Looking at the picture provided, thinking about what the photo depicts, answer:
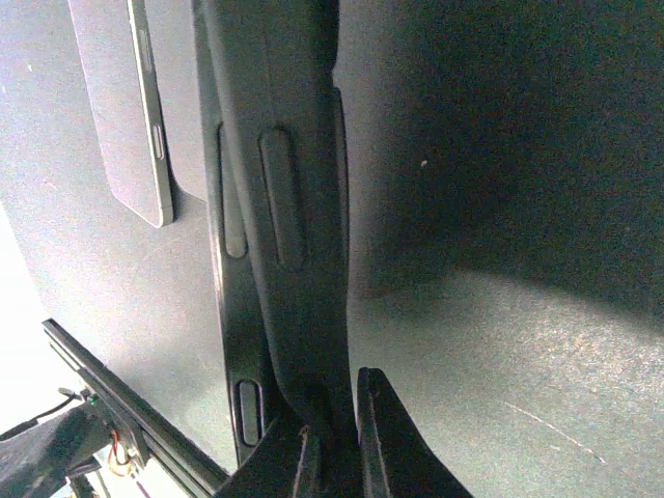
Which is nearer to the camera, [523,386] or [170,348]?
[523,386]

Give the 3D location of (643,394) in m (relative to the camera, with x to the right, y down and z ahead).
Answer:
(0.073, 0.033, 0.093)

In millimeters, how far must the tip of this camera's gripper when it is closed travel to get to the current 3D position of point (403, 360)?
52

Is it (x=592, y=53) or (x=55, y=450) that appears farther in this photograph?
(x=55, y=450)

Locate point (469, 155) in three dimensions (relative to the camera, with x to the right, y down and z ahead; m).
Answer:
(0.036, -0.024, 0.102)

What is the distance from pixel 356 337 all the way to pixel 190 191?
0.340ft

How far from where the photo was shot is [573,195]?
0.09m

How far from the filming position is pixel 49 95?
0.30 m

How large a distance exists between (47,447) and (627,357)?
537 mm

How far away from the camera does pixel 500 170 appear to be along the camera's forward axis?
9.8 centimetres

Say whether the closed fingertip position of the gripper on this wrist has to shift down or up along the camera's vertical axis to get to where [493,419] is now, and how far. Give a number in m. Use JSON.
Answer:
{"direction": "down", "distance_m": 0.019}

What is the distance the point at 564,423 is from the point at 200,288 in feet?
0.61

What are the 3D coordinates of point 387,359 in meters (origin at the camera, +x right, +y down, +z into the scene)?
(0.022, 0.039, 0.147)

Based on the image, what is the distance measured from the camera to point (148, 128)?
19.4cm

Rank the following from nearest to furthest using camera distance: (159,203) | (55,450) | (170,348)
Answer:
(159,203) < (170,348) < (55,450)

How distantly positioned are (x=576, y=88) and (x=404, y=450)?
0.08 metres

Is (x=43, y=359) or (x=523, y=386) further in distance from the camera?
(x=43, y=359)

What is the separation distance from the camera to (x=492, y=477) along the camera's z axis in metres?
0.13

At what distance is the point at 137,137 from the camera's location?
0.676ft

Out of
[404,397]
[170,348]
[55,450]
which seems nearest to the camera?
[404,397]

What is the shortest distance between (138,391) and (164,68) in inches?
13.83

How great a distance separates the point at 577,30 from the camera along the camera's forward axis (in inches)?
3.12

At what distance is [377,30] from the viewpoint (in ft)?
0.35

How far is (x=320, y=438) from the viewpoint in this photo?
6.5 centimetres

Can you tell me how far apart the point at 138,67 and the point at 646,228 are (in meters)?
0.20

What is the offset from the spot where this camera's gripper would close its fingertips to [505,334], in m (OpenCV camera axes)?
(0.046, -0.010, 0.016)

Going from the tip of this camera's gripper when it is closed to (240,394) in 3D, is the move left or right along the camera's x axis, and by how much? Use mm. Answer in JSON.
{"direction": "left", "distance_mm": 17}
